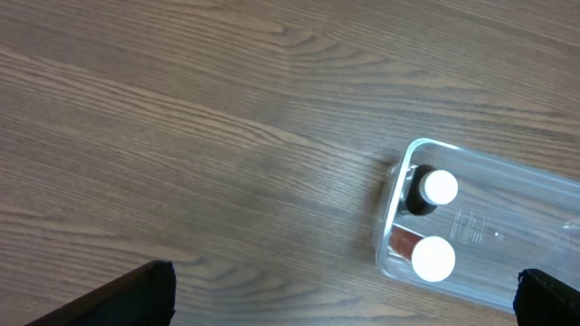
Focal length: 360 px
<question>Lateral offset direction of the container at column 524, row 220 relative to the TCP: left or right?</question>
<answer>right</answer>
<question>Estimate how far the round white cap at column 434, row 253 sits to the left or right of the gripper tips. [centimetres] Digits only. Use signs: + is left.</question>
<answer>-7.0</answer>
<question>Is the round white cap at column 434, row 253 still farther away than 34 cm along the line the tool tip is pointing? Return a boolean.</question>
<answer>False</answer>
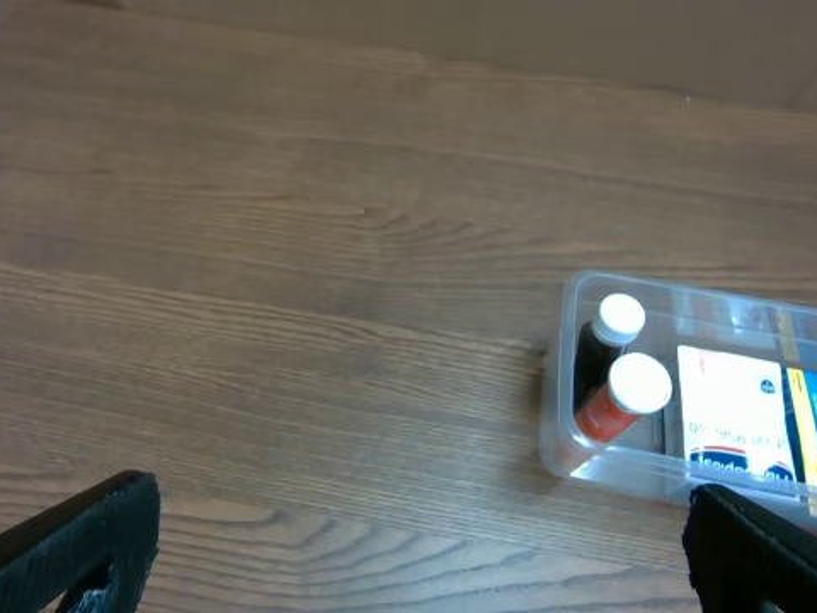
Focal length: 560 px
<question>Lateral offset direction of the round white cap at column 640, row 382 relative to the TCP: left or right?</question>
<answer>right</answer>
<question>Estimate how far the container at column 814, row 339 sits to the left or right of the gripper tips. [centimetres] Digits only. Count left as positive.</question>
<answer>-29.2</answer>
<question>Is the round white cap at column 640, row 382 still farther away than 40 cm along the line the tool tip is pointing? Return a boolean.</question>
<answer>False</answer>
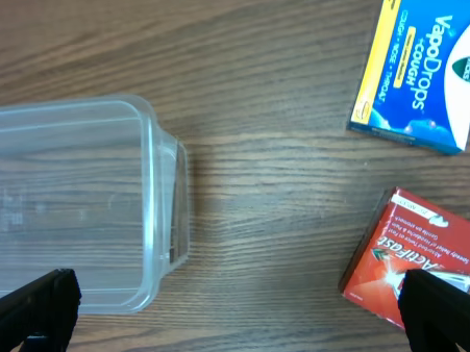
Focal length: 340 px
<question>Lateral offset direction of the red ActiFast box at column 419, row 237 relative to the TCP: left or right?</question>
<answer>right</answer>
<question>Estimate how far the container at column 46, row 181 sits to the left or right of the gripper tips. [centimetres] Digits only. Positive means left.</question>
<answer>18.6</answer>
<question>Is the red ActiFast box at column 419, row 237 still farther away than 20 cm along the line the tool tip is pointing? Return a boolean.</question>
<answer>False</answer>
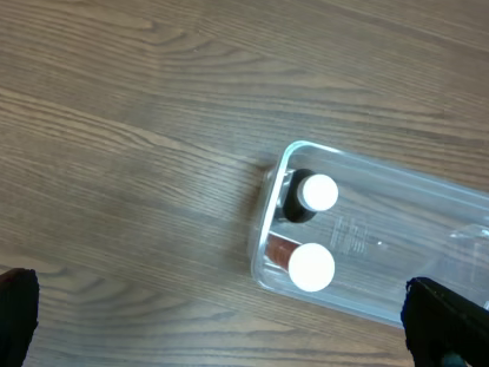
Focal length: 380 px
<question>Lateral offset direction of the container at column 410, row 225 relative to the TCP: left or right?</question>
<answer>right</answer>
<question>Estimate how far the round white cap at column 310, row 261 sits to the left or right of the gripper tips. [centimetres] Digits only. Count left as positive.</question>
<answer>-6.7</answer>
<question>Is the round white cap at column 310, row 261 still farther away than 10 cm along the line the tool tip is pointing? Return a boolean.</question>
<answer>True</answer>
